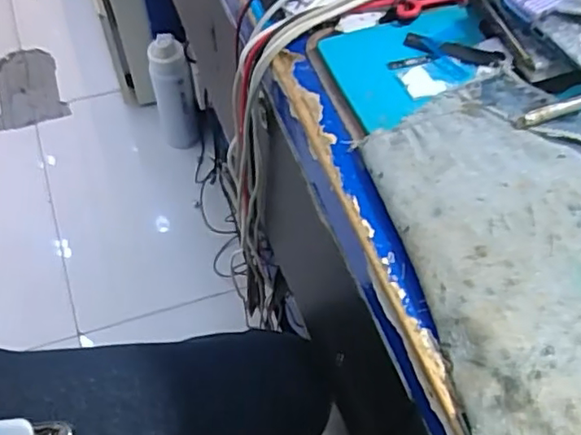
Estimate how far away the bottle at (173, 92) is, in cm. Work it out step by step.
Edges: (161, 34), (186, 149)
True size ≈ 25.0 cm
Size in the image = √((186 - 161)² + (149 - 34)²) = 118 px
Focal length ≈ 590 px
Depth = focal length × true size / size in the image = 590 × 25.0 / 118 = 125.0 cm
